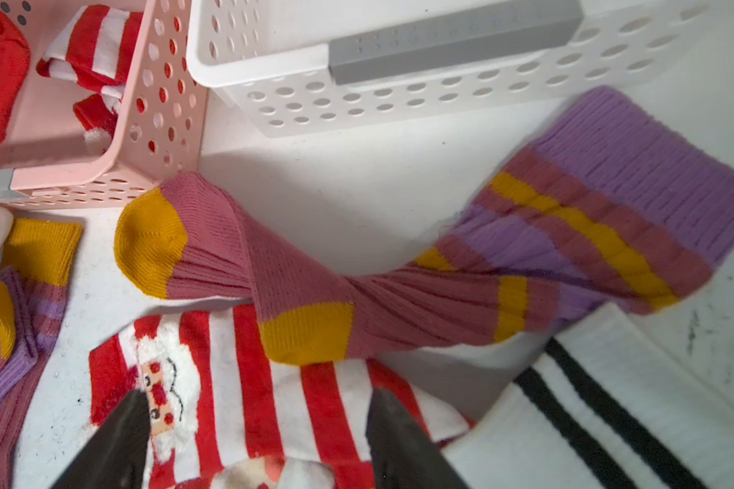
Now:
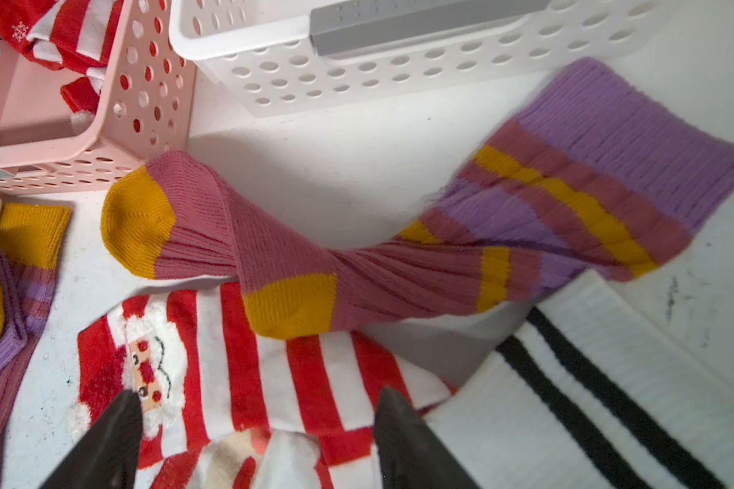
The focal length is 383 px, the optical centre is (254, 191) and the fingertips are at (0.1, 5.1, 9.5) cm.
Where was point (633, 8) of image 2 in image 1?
[653, 41]
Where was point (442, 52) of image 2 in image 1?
[458, 80]
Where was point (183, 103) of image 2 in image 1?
[195, 121]
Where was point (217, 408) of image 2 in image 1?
[231, 434]
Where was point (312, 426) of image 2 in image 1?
[327, 455]
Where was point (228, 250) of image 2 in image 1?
[242, 272]
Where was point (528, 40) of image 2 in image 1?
[546, 69]
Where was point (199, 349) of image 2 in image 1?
[212, 373]
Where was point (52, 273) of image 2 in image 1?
[63, 290]
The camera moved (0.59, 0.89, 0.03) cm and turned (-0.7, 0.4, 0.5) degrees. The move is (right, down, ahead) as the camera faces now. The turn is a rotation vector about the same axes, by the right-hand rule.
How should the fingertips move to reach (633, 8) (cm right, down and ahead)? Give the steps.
Same point in image 1: (653, 41)
Lens distortion: small
With the camera's turn undone = (653, 41) rotated by (0.7, -0.4, -0.5) degrees = (648, 33)
Disparity in y = 33 - 8 = 25 px
Pixels from centre = 33 - 191 = -158 px
Depth = (focal length · move down - pixels from centre · move ahead) / disparity = (383 · 0.89 - (-158) · 0.03) / 25 = (340.87 - (-4.74)) / 25 = 345.61 / 25 = 13.8 cm
Right of the camera ≈ 13.7 cm
Down from the camera ≈ -6.1 cm
From the fingertips = (right, down, depth) - fingertips = (13.7, -6.1, 13.8) - (0.1, 5.1, 9.5) = (13.6, -11.2, 4.3) cm
Between the fingers? no
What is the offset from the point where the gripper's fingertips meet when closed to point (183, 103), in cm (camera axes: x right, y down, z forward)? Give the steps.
Same point in image 1: (195, 121)
Lens distortion: small
With the camera's turn undone = (195, 121) rotated by (0.7, -0.4, -0.5) degrees = (191, 117)
Disparity in y = 117 - 103 = 14 px
Pixels from centre = 117 - 191 = -74 px
Depth = (focal length · move down - pixels from centre · move ahead) / disparity = (383 · 0.89 - (-74) · 0.03) / 14 = (340.87 - (-2.22)) / 14 = 343.09 / 14 = 24.5 cm
Right of the camera ≈ -4.5 cm
Down from the camera ≈ -5.3 cm
From the fingertips = (right, down, depth) - fingertips = (-4.5, -5.3, 24.5) - (0.1, 5.1, 9.5) = (-4.6, -10.4, 15.0) cm
Between the fingers? no
